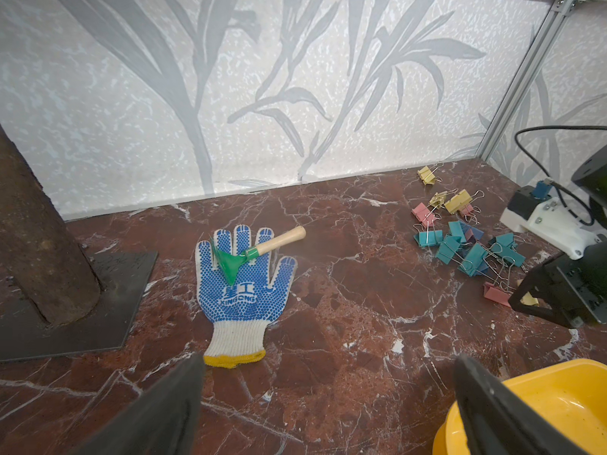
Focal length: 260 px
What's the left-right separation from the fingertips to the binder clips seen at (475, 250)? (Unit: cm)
25.8 centimeters right, more or less.
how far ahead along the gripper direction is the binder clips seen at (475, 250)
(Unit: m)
About 0.312 meters.
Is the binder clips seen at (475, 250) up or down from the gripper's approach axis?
Move the gripper down.
